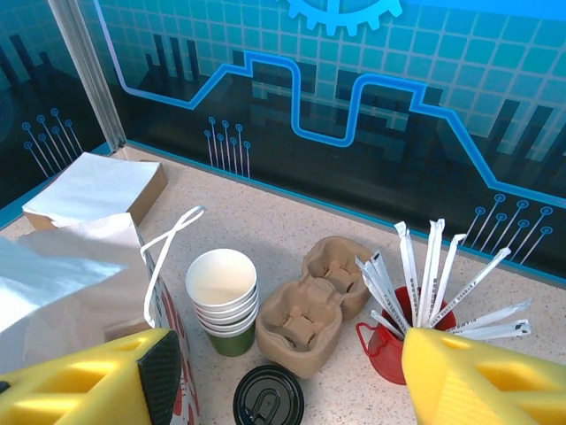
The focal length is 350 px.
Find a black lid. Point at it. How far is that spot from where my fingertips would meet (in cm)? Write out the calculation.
Where the fingertips would meet: at (289, 344), depth ~ 9.3 cm
Black lid: at (268, 398), depth ~ 44.6 cm
Forward = object depth - fingertip depth = 44.6 - 9.3 = 35.3 cm
Right of the fingertips ~ -2.2 cm
Down from the fingertips ~ 20.2 cm
Total distance = sqrt(forward**2 + right**2 + down**2) = sqrt(35.3**2 + (-2.2)**2 + 20.2**2) = 40.7 cm
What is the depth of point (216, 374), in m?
0.512
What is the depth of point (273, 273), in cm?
64.4
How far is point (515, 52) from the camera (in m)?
0.471
